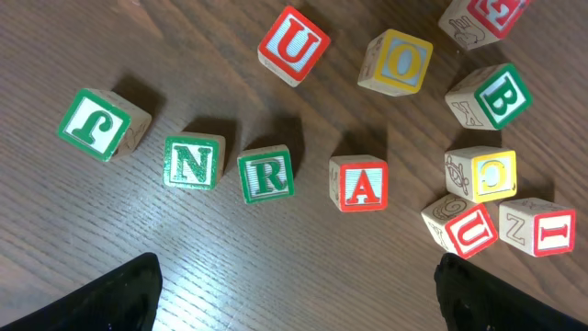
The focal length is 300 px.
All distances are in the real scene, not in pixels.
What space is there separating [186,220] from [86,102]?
0.301ft

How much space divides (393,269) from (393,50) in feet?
0.51

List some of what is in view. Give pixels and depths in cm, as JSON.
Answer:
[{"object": "cube", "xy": [360, 182], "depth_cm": 17.8}, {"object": "table", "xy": [277, 268], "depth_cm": 21.4}]

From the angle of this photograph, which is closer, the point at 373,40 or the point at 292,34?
the point at 292,34

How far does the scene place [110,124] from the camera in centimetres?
15.9

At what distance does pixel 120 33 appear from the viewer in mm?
179

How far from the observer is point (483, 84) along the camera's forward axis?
0.18 m

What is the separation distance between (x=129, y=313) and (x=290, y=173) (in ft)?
0.35

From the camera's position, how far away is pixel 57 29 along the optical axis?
0.18 metres

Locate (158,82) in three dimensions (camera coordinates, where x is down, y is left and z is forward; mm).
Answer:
(-53, 87, 186)

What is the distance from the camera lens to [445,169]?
21.4 cm

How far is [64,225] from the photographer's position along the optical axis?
0.639ft

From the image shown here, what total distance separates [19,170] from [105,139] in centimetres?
7.8

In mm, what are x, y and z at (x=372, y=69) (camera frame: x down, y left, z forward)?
(-56, -44, 173)

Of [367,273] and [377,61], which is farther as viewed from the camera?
[367,273]

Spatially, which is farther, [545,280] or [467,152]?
[545,280]

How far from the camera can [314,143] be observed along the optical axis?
0.20m

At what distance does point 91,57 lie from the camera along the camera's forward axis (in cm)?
18.0
